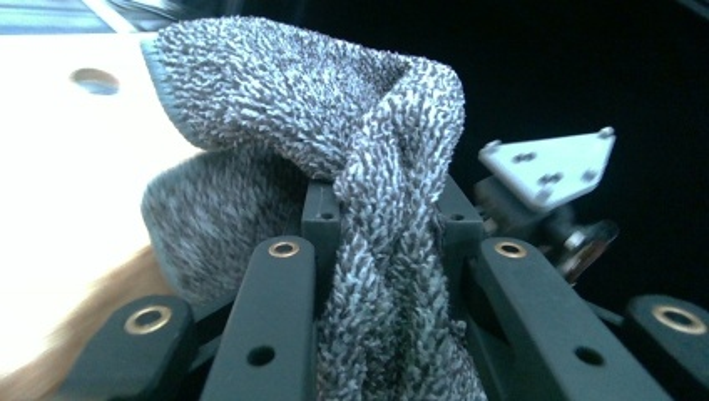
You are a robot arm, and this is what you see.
<question>Work out how far the grey towel at (335, 126) is from the camera's viewpoint. (in m) Roughly is fine.</question>
<answer>0.10</answer>
<question>For the surface at (74, 204) and the surface at (378, 213), which is farther from the camera?</question>
<answer>surface at (74, 204)</answer>
<question>Which is closer: the surface at (417, 122), the surface at (77, 71)?</question>
<answer>surface at (417, 122)</answer>
<question>In terms of distance to the camera, which is greater: the surface at (243, 45) or the surface at (25, 89)?</question>
<answer>surface at (25, 89)</answer>
<question>What's the camera's distance to the surface at (333, 177)? (in m) Roughly is fine.</question>
<answer>0.10</answer>
